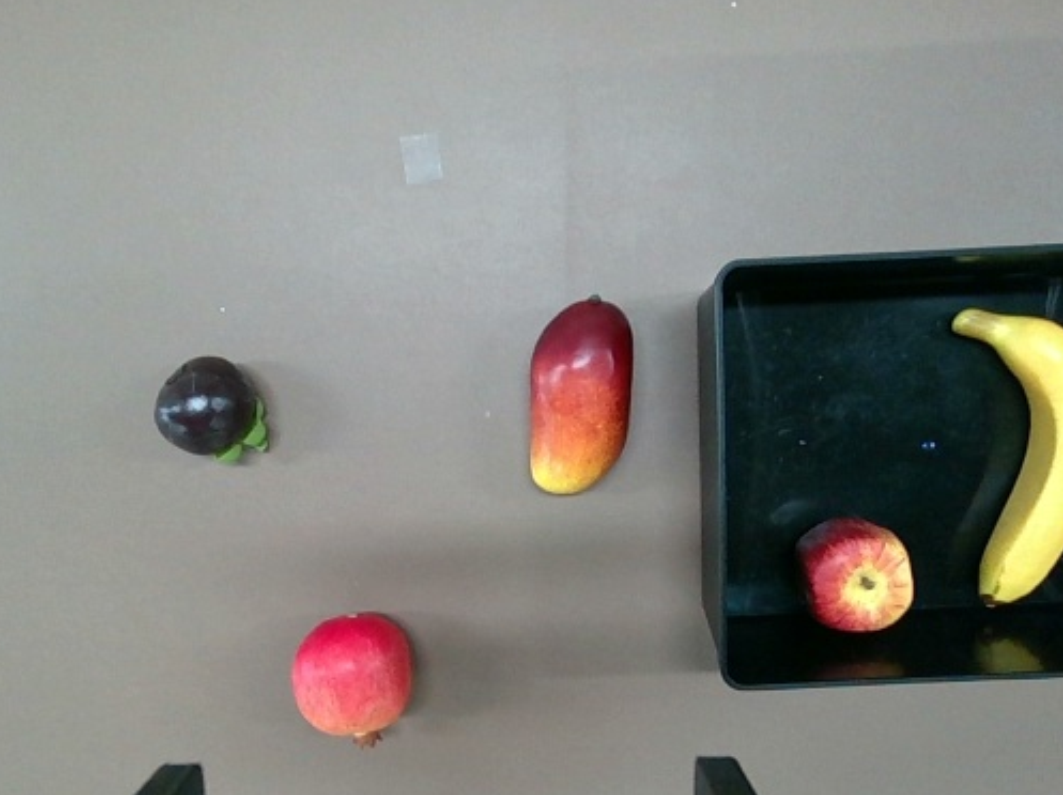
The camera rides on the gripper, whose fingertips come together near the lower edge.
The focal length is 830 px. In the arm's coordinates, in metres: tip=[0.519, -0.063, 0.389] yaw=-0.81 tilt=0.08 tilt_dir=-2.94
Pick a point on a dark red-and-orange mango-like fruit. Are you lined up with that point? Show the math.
Dark red-and-orange mango-like fruit: at (582, 351)
Going straight down, the gripper lands at: (517, 467)
Offset right in the image: about 0.041 m
Offset up in the image: about 0.077 m
Image right, in the arm's axes = (cos(yaw), sin(yaw)) = (cos(-0.81), sin(-0.81)) = (0.689, -0.724)
Image up, in the arm's axes = (-sin(yaw), cos(yaw)) = (0.724, 0.689)
Move = offset right * image right + offset up * image up = 0.041 * (0.689, -0.724) + 0.077 * (0.724, 0.689) = (0.084, 0.023) m
Goal = tip + move = (0.519, -0.063) + (0.084, 0.023) = (0.603, -0.040) m
Length of the move = sqrt(0.084^2 + 0.023^2) = 0.087 m
Lined up (within 0.02 m)? 0.087 >= 0.02, so no
